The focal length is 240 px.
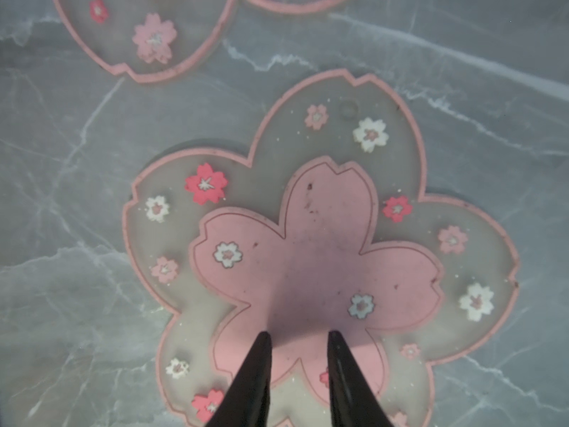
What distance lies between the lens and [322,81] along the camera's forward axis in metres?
0.086

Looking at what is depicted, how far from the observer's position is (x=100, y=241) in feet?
0.345

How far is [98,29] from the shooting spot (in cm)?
9.0

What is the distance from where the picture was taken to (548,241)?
0.291 ft

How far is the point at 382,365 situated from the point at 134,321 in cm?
11.0

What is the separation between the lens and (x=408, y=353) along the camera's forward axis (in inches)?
4.01

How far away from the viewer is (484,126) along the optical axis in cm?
8.4

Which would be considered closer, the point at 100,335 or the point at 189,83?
the point at 189,83

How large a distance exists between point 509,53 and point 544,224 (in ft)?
0.204

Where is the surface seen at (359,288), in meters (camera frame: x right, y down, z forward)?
(0.032, 0.029, 0.099)

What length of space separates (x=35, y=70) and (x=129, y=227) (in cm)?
6.4

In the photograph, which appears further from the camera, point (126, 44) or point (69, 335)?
point (69, 335)

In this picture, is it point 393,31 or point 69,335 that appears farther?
point 69,335

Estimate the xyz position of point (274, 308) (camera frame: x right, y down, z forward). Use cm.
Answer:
(-0.4, 3.8, 10.3)

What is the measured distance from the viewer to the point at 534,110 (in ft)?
0.267

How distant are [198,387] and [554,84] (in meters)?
0.183

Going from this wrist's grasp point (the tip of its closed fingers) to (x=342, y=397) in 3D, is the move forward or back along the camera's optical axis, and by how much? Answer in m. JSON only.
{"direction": "back", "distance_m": 0.028}

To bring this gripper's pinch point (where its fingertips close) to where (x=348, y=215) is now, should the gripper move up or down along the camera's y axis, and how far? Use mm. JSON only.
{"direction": "up", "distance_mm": 48}

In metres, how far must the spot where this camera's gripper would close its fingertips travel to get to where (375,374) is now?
0.038

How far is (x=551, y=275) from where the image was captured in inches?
3.58

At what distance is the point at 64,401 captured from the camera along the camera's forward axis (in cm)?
12.1

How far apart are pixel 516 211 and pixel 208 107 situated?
0.125m

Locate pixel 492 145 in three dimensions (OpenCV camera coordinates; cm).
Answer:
(7.8, -2.4, 8.5)

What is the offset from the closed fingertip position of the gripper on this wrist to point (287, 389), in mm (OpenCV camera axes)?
(-5, 25, 13)

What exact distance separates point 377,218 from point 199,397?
0.110m
